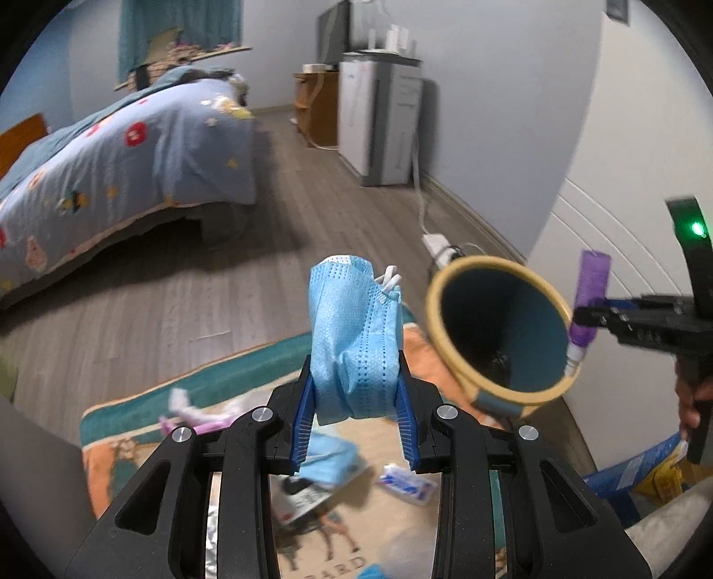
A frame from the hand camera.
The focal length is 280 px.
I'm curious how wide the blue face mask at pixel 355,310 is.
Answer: 4.0 centimeters
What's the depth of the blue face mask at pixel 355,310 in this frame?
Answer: 12.9 centimeters
